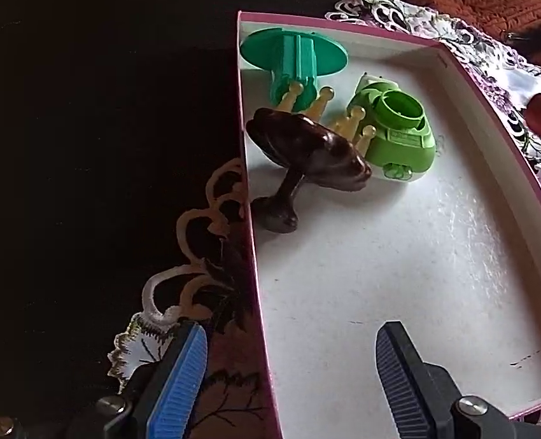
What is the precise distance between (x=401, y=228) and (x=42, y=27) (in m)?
0.35

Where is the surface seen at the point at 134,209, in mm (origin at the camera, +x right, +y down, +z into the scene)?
(-70, -5, 193)

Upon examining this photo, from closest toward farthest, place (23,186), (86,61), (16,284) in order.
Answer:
(16,284), (23,186), (86,61)

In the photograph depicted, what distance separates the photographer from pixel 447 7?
55.0 centimetres

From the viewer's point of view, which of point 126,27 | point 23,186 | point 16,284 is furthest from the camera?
point 126,27

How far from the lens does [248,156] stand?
0.726ft

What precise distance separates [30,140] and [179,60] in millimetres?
126

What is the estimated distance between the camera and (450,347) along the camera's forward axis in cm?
17.2

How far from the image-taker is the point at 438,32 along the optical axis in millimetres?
374

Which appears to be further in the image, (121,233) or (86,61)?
(86,61)

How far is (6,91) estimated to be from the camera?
0.23m

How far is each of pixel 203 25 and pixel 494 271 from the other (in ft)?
0.98

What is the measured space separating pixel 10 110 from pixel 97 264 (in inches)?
5.87

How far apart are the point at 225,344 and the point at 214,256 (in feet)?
0.14

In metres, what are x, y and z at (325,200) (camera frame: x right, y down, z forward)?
(0.030, -0.011, 0.212)

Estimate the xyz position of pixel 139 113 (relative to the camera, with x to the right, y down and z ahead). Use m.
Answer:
(-0.084, -0.067, 0.234)

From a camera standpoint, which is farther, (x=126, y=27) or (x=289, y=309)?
(x=126, y=27)

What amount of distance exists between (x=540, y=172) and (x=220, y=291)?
0.940 ft

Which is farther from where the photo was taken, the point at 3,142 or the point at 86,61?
the point at 86,61

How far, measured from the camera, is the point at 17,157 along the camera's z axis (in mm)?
201

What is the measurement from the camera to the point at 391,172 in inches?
8.14

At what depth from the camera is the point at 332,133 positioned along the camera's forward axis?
16.1cm

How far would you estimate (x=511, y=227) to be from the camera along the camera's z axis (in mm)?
225
